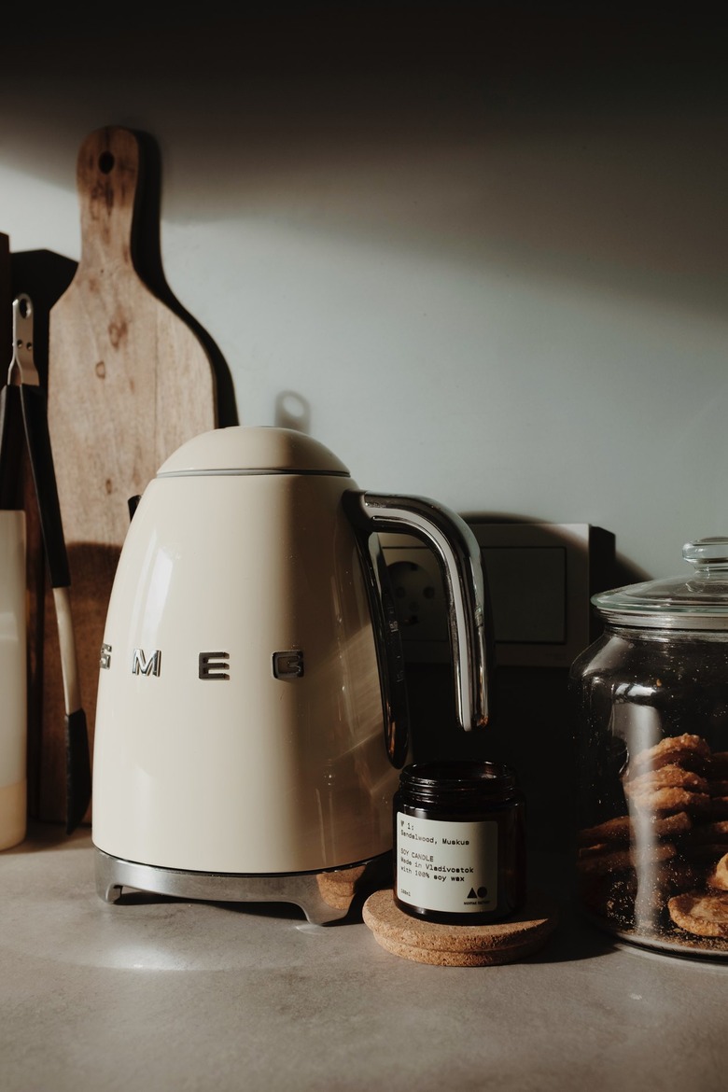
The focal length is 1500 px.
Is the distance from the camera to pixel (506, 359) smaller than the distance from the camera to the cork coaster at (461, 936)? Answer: No.
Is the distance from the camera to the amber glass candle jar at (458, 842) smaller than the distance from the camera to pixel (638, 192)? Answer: Yes.
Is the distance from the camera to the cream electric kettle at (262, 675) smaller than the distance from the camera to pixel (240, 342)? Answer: Yes.
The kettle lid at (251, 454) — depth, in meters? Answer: Approx. 0.763m.
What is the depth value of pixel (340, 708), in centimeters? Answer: Approx. 75.1cm.
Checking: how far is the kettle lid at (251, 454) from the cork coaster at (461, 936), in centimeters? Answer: Approx. 25.9cm.
